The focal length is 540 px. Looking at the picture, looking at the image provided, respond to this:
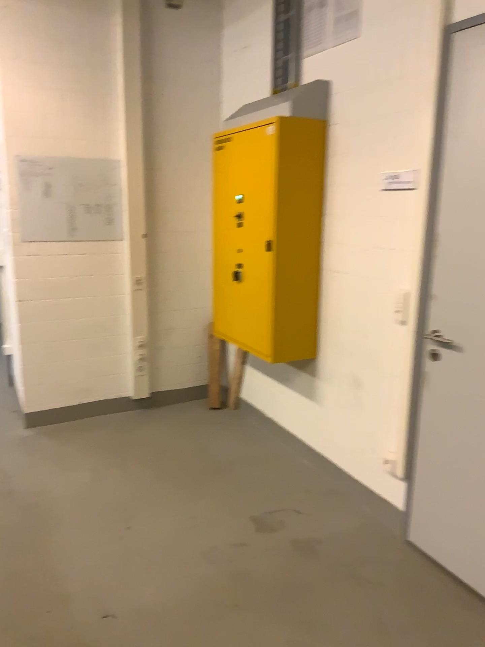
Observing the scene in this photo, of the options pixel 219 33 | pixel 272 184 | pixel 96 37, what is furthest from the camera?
pixel 219 33

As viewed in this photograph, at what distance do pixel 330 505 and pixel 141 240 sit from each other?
7.15ft

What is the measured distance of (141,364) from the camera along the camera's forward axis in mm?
3998

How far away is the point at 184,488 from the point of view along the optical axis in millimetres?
2973

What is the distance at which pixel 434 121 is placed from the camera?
2211 mm

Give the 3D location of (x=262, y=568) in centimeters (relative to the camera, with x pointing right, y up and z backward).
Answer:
(9, -109, -233)

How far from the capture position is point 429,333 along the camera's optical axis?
2328 mm

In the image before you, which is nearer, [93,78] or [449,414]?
[449,414]

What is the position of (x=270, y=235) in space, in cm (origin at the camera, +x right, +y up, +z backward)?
(15, 43, -287)

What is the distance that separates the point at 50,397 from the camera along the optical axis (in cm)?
379

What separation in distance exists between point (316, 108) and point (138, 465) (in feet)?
7.39

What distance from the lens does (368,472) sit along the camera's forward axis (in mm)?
2807

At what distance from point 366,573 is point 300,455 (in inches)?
42.3

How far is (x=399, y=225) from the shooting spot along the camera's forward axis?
245 cm

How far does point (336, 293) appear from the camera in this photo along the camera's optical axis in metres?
2.92

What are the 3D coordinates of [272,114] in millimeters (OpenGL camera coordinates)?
(171, 1104, -2932)

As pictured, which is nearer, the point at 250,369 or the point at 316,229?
the point at 316,229

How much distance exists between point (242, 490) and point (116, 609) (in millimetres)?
1023

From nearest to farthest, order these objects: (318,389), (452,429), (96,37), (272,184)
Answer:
1. (452,429)
2. (272,184)
3. (318,389)
4. (96,37)

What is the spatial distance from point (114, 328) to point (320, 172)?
1.89 m

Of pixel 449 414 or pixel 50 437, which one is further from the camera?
pixel 50 437

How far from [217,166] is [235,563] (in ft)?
7.56

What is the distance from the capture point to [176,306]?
4094 mm
